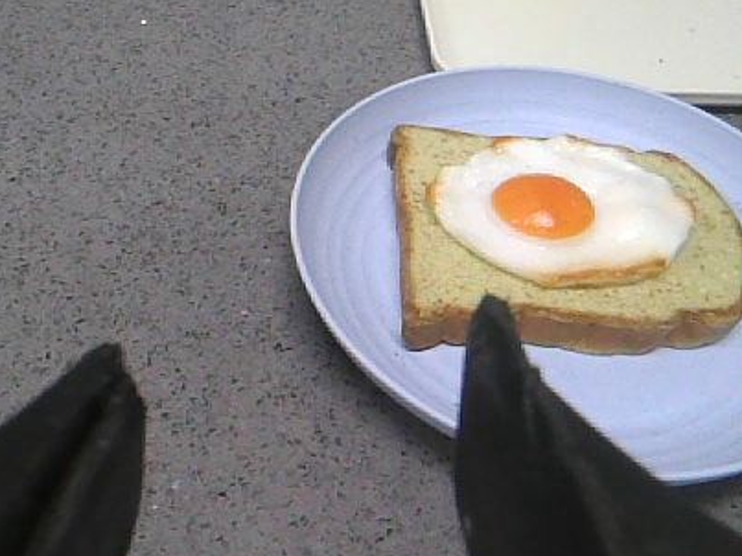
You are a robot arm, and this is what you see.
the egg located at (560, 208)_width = 10.4 centimetres
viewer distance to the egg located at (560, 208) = 35.9 centimetres
